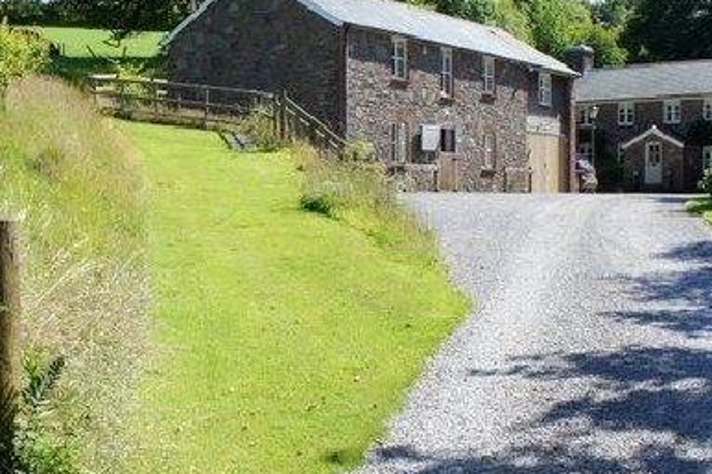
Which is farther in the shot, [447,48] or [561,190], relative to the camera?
[561,190]

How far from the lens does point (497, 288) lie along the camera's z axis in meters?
17.1

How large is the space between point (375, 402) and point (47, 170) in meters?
6.13

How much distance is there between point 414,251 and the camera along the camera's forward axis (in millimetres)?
19037

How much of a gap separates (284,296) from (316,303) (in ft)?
1.48

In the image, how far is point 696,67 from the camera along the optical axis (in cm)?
6714

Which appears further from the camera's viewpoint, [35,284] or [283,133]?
[283,133]

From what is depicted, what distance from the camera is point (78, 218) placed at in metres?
12.1

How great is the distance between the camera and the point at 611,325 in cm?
1435

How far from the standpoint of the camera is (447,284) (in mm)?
17100

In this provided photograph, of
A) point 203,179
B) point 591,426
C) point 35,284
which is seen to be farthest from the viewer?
point 203,179

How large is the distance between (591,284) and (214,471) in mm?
10394

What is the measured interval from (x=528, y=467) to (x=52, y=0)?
4430cm

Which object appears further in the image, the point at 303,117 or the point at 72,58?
the point at 72,58

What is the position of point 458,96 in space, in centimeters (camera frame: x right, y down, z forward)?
(390, -537, 4160)

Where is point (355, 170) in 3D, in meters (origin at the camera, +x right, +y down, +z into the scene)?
(-0.03, -1.47, 23.86)

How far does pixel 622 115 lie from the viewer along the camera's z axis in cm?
6763

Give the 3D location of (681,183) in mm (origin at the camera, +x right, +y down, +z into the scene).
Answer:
(18674, -3072, 63090)

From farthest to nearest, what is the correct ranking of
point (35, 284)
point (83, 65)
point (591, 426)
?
point (83, 65) > point (591, 426) > point (35, 284)

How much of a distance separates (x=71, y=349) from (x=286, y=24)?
30767 millimetres

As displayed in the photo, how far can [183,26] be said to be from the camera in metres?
38.3

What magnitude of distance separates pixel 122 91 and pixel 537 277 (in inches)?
741

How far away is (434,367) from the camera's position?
12157mm
